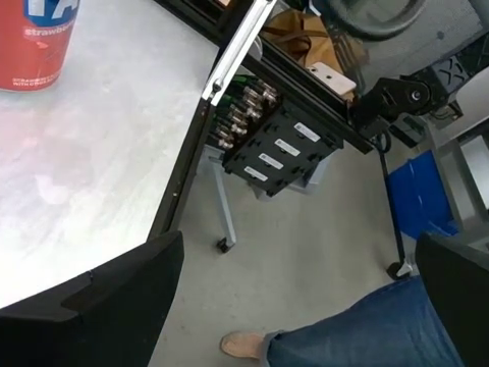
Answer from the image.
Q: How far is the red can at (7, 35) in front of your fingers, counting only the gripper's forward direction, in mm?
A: 115 millimeters
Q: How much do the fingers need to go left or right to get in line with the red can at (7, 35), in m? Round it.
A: 0.16 meters left
